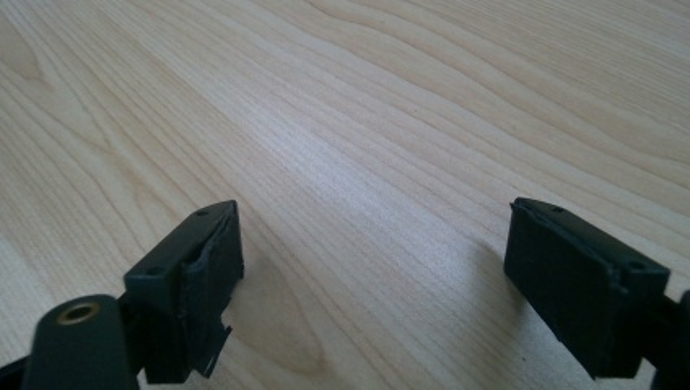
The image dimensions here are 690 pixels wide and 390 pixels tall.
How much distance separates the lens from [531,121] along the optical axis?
0.132 m

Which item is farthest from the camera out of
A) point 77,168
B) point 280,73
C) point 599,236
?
point 280,73

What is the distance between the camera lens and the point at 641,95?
0.453 feet

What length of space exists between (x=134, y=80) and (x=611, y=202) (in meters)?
0.181

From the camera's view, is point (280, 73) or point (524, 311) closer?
point (524, 311)

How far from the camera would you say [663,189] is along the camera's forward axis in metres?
0.118

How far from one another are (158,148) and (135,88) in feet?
0.110

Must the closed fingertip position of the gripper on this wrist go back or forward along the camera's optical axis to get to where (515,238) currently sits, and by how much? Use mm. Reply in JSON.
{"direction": "back", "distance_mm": 27}

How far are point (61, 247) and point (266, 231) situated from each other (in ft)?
0.206

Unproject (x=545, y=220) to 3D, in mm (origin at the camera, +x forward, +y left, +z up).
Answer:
(75, -43, -5)

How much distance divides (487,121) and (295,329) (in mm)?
99

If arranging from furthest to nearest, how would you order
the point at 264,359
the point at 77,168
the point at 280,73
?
the point at 280,73
the point at 77,168
the point at 264,359

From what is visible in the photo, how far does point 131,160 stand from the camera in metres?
0.123

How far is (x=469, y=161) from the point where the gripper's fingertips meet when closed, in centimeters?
4.1

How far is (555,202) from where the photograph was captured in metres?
0.116

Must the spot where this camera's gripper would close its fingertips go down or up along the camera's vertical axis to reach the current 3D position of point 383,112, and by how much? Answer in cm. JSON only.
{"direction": "up", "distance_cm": 3.7}

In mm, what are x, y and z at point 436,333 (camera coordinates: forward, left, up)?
(97, -25, -38)

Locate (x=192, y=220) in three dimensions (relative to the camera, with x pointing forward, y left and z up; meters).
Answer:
(0.078, 0.034, -0.006)

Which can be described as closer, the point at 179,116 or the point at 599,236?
the point at 599,236

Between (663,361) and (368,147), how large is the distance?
9.3 cm

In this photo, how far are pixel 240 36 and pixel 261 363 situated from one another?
0.131 m

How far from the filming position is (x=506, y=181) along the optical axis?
0.120 m

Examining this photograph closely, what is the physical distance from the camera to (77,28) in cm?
15.7

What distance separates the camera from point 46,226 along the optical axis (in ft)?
0.364

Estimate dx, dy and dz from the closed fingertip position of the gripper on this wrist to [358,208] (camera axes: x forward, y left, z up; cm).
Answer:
(0.2, 0.4, 0.2)

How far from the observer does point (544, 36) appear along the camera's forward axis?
0.506ft

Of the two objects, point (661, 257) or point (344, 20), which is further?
point (344, 20)
